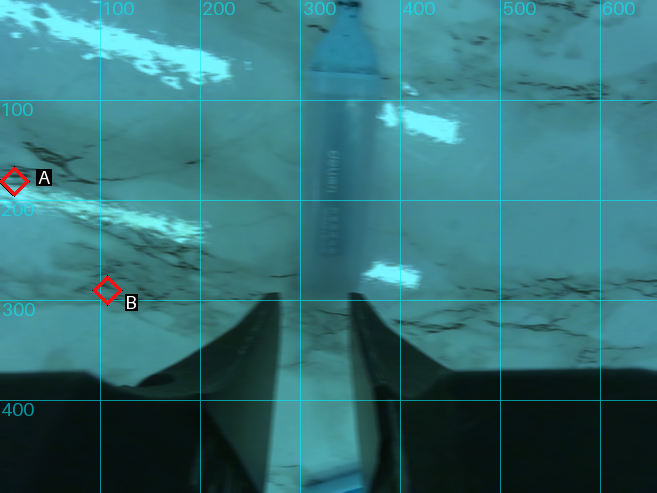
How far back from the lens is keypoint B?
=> 16.0 cm
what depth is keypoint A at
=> 14.1 cm
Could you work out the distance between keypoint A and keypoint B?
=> 5.0 cm
